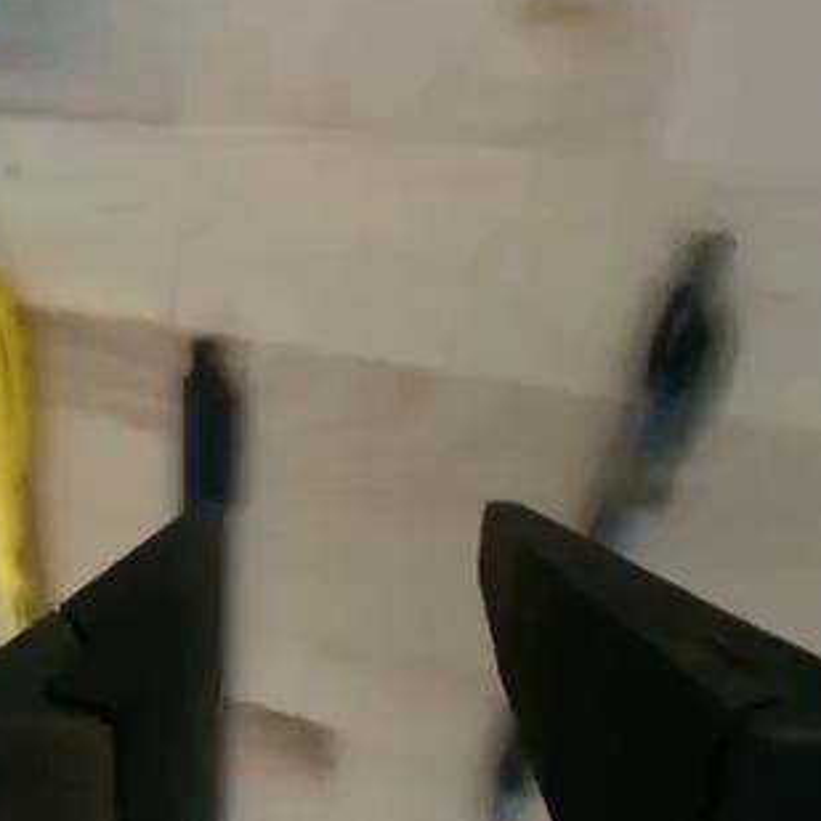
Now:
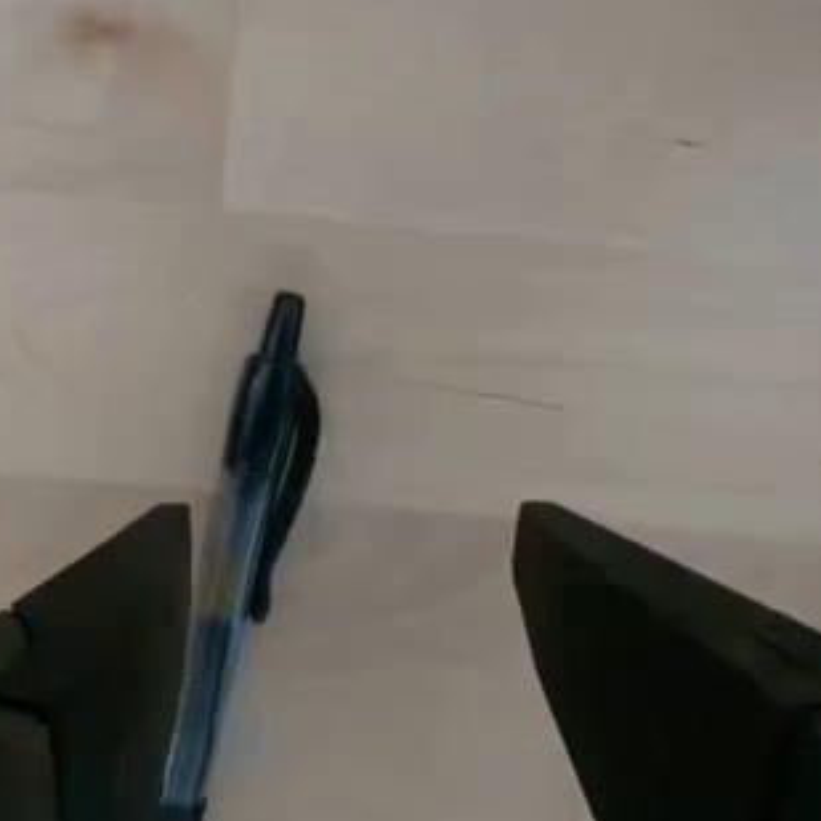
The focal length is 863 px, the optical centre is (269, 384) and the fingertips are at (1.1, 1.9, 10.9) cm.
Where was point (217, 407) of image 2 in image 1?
[642, 328]
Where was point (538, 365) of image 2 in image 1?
out of view
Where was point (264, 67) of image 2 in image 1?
[703, 33]
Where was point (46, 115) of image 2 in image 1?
[506, 83]
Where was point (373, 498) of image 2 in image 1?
[774, 417]
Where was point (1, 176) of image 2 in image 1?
[467, 133]
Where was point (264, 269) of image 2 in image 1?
[690, 210]
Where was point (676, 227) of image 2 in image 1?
out of view
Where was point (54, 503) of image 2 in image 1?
[491, 399]
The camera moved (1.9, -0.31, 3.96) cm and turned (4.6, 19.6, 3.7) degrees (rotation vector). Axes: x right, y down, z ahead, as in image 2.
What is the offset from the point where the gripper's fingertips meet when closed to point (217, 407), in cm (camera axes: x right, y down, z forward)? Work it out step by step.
Match in image 1: (642, 328)
Lens distortion: small
With the camera's turn undone = (642, 328) rotated by (-4.6, -19.6, -3.7) degrees = (324, 387)
Disparity in x = 324 - 217 = 107 px
Pixels from centre = 324 - 269 = 55 px
Depth = (focal length · move right - pixels from centre · move ahead) / disparity = (863 · 1.9 - 55 · 3.96) / 107 = (1639.7 - 217.8) / 107 = 1421.9 / 107 = 13.3 cm
Right of the camera = (x - centre x) · depth / focal length = (217 - 269) · 13.3 / 863 = -0.8 cm
Down from the camera = (y - centre y) · depth / focal length = (407 - 384) · 13.3 / 863 = 0.4 cm
From the fingertips = (right, down, depth) - fingertips = (-0.8, 0.4, 13.3) - (1.1, 1.9, 10.9) = (-1.9, -1.5, 2.4) cm
Between the fingers? no
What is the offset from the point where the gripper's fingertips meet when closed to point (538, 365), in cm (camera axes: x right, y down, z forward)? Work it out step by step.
Match in image 1: out of view, so can't triangulate
Estimated depth ≈ 14.2 cm
Right of the camera = (x - centre x) · depth / focal length = (538 - 269) · 14.2 / 863 = 4.4 cm
Down from the camera = (y - centre y) · depth / focal length = (365 - 384) · 14.2 / 863 = -0.3 cm
From the fingertips = (right, down, depth) - fingertips = (4.4, -0.3, 14.2) - (1.1, 1.9, 10.9) = (3.3, -2.2, 3.3) cm
Between the fingers? no
